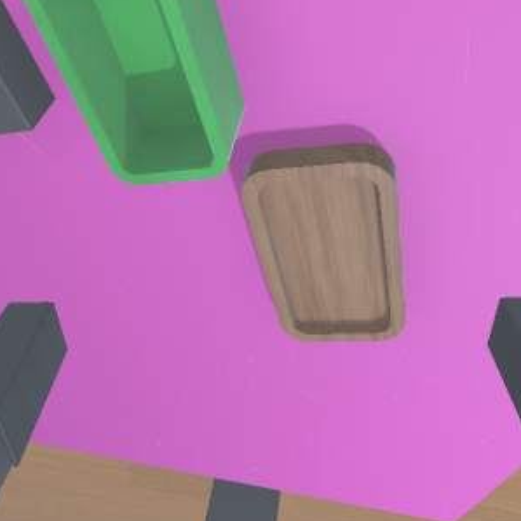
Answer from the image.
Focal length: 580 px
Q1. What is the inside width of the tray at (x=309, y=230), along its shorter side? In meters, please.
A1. 0.064

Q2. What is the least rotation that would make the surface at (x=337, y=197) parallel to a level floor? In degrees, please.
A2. 0

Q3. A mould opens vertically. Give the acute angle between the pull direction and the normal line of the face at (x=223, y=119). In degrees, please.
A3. 88

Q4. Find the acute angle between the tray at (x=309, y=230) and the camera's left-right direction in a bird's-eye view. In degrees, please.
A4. 77

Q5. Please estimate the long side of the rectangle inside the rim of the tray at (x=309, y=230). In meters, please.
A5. 0.127

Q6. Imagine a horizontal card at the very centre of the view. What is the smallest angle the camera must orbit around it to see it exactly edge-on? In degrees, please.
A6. 43

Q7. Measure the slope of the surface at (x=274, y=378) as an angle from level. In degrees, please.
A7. 0

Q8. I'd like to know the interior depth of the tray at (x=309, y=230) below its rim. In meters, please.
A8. 0.008

